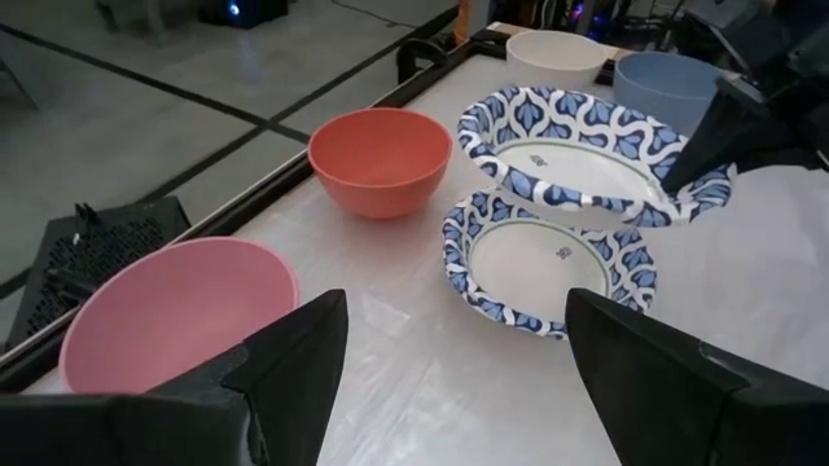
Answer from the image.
Sideways adjustment for the red bowl seen at (381, 148), in inches? Answer: 2.2 inches to the left.
Robot, how far forward along the tool axis is the pink bowl seen at (194, 298) from your fingertips, in inches? Answer: Around 8.1 inches.
Depth estimate for the red bowl seen at (381, 148), please. Measure in inches. Answer: Around 20.0 inches.
